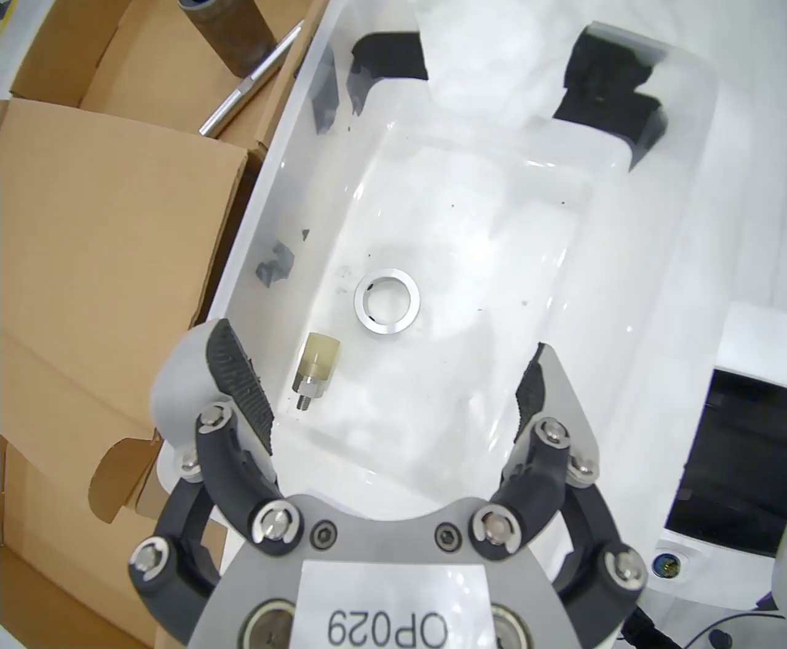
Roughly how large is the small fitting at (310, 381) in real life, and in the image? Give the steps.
Real size ≈ 5.9 cm
Opposite edges: (302, 409), (325, 335)
Size in the image = √((325 − 302)² + (409 − 335)²) = 77 px
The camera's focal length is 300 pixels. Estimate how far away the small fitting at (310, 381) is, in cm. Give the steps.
Depth = focal length × real size / size in the image = 300 × 5.9 / 77 = 23.0 cm
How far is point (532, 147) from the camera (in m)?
0.219
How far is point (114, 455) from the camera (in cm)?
16.8
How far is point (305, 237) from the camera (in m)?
0.203
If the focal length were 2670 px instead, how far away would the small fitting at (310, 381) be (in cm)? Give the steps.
Depth = focal length × real size / size in the image = 2670 × 5.9 / 77 = 204.6 cm
